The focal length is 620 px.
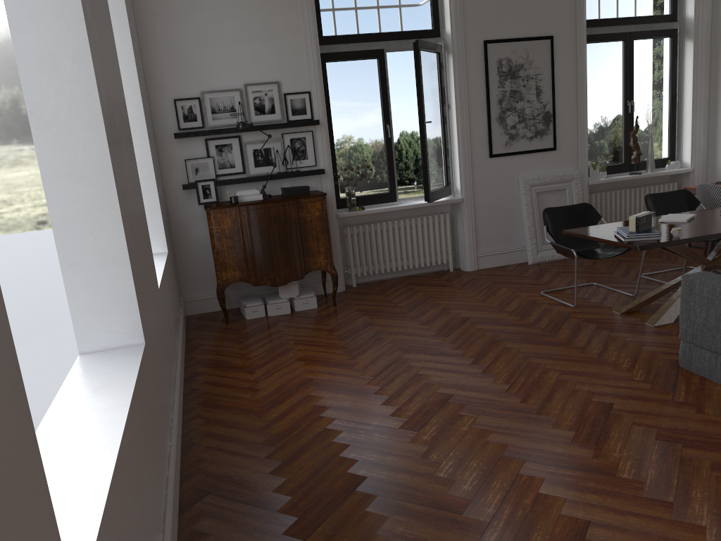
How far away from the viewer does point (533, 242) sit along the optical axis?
7627mm

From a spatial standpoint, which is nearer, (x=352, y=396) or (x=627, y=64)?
(x=352, y=396)

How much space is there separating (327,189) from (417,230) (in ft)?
4.20

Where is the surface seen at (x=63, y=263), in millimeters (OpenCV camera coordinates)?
(-1344, -95, 2826)

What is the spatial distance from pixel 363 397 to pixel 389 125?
4.04 metres

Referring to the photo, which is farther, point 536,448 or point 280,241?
point 280,241

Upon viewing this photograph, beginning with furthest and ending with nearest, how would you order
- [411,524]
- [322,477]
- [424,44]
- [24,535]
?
[424,44] > [322,477] > [411,524] > [24,535]

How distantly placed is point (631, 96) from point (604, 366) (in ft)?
16.6

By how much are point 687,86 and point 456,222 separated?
11.5ft

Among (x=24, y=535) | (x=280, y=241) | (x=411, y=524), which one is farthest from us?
(x=280, y=241)

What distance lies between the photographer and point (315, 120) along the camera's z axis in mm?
6676

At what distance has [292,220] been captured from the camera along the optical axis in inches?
248

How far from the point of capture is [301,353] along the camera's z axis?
5307mm

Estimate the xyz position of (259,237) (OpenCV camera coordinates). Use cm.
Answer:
(-101, -46, 625)

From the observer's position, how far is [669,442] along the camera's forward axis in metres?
3.33

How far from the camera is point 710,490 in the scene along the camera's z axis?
9.45ft

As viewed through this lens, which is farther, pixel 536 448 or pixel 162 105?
pixel 162 105

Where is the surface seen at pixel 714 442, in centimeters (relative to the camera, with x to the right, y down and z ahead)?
(186, 83, 328)

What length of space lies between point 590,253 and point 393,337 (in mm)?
2160

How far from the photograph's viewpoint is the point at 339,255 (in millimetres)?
7199

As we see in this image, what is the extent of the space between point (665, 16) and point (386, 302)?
17.3ft

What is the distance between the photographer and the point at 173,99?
6.41 meters

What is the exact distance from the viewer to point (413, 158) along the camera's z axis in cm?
1068
